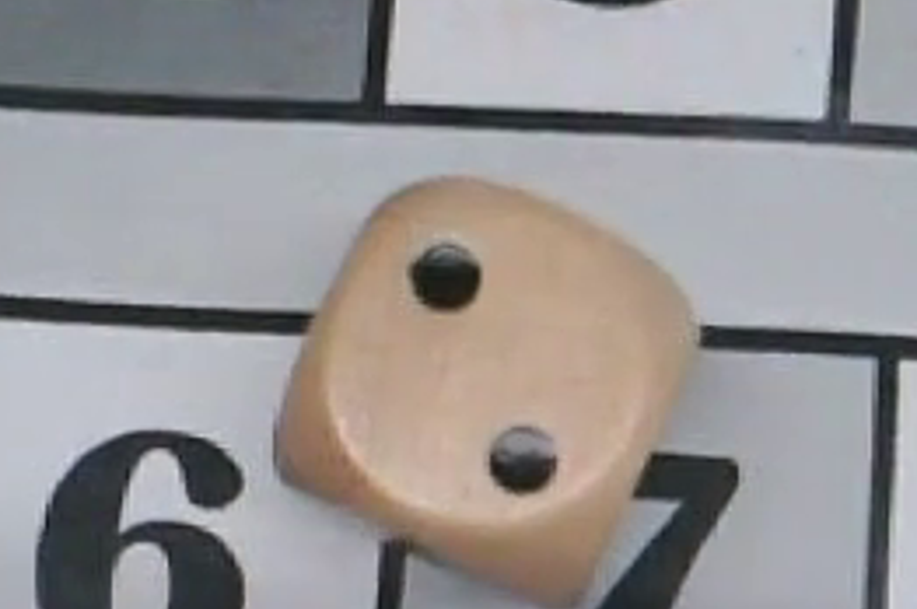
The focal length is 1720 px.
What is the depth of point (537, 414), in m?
0.135
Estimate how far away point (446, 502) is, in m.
0.134
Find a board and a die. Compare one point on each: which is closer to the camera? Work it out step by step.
Board: pixel (264, 138), depth ≈ 16.7 cm
Die: pixel (481, 418), depth ≈ 13.4 cm
Compare the depths: 13.4 < 16.7
Answer: die
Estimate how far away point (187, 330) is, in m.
0.164
